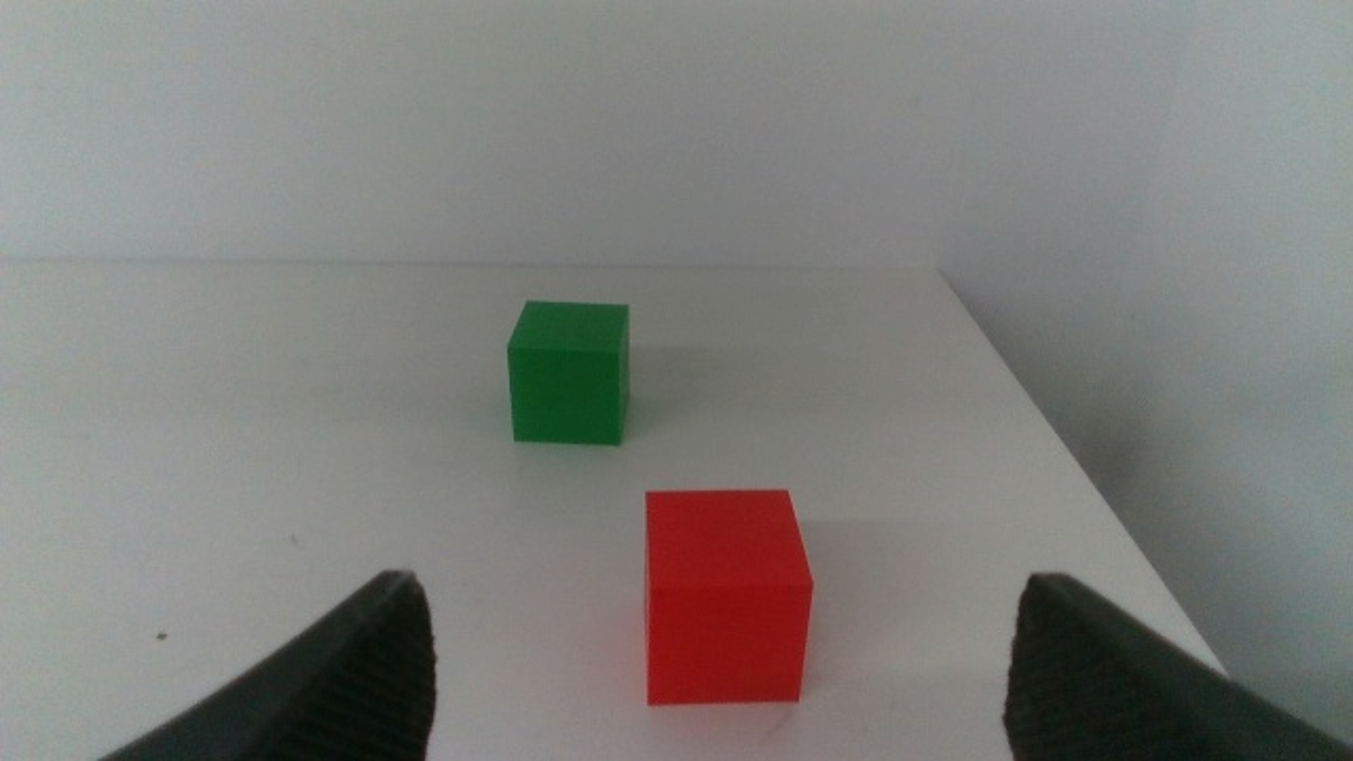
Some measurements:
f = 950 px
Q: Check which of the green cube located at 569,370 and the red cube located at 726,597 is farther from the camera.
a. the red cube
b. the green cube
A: b
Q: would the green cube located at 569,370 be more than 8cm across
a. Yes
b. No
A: b
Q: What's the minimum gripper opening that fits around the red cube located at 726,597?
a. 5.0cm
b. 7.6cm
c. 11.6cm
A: a
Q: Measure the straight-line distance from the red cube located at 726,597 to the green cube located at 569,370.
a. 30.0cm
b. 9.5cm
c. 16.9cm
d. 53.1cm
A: c
